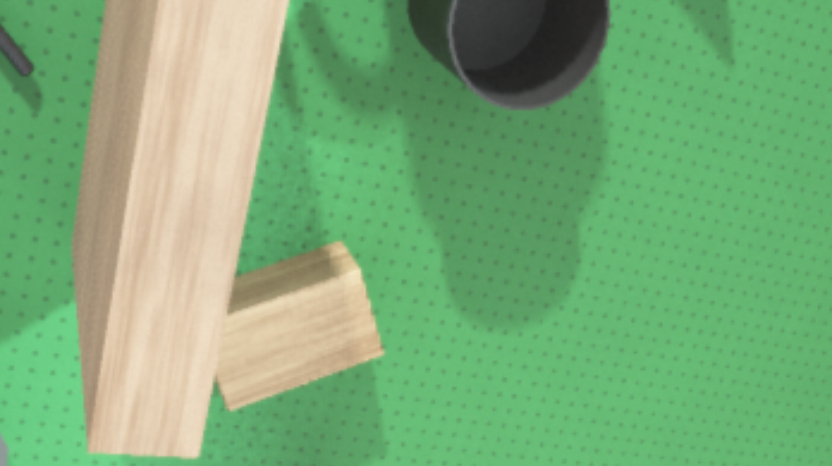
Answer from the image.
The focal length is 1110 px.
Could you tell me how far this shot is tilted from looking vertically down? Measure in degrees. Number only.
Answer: 27
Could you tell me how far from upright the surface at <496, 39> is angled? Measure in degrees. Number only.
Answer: 90
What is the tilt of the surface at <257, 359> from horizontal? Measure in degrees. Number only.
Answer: 0
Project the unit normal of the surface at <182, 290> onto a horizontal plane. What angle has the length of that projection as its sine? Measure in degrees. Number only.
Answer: 0
